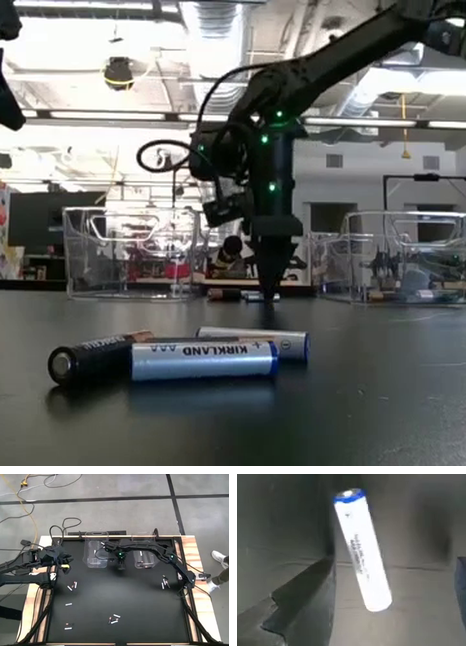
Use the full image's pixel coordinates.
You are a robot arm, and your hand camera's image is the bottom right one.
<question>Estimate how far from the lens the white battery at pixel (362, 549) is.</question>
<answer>10.5 cm</answer>
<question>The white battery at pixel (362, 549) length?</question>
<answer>4.5 cm</answer>
